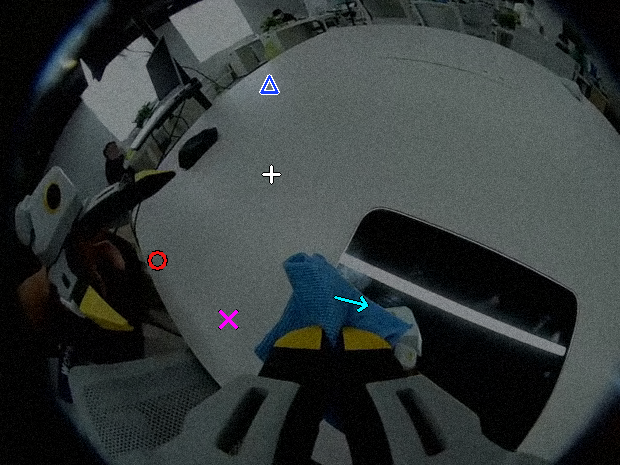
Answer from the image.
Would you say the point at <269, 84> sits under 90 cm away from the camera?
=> yes
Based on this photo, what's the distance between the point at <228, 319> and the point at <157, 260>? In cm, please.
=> 19.6
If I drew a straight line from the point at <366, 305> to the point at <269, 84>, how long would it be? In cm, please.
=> 51.9
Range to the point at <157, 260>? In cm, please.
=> 24.8
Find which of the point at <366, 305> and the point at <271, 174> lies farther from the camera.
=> point at <271, 174>
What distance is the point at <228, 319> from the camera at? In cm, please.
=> 16.5
